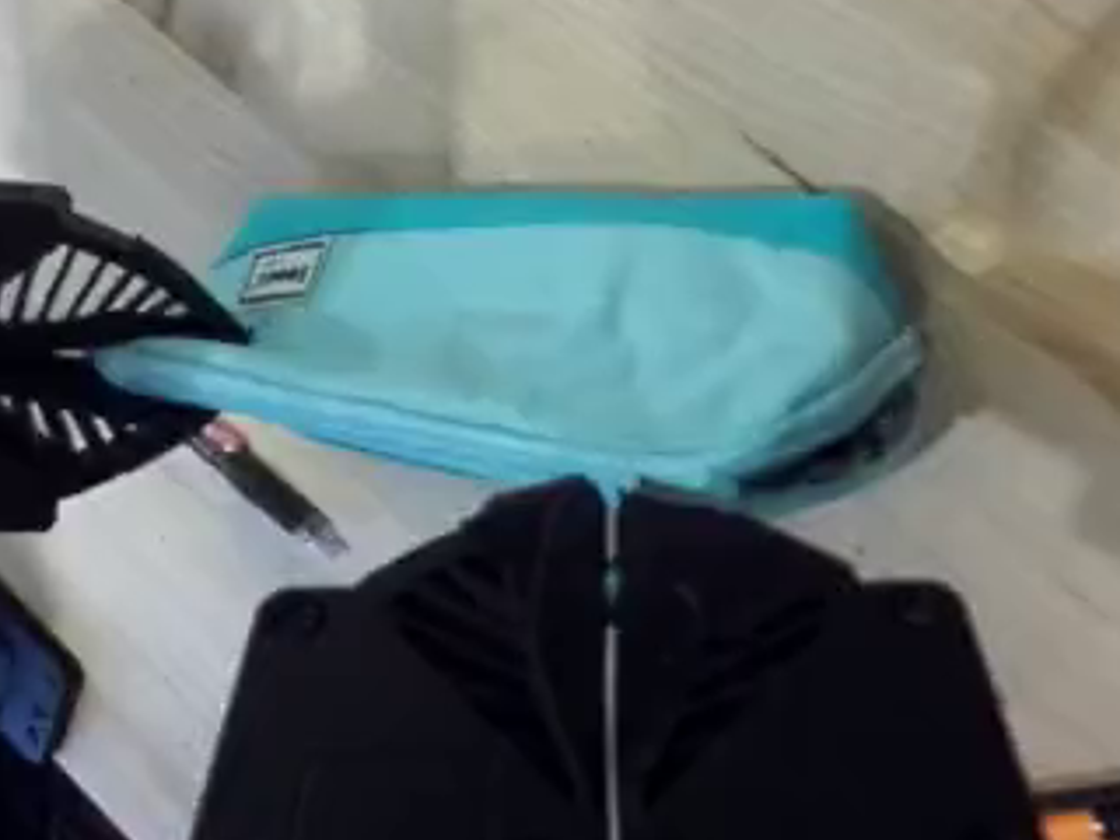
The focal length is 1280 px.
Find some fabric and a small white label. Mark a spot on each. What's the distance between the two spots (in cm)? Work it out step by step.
Fabric: pixel (628, 337), depth ≈ 29.3 cm
Small white label: pixel (285, 264), depth ≈ 36.5 cm
Gap in the image plane ≈ 10.0 cm
Depth gap = 36.5 - 29.3 = 7.2 cm
Total distance = √(gap in the image plane² + depth gap²) = √(10.0² + 7.2²) = 12.3 cm
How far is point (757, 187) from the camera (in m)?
0.331
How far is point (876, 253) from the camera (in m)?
0.296
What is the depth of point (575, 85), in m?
0.350
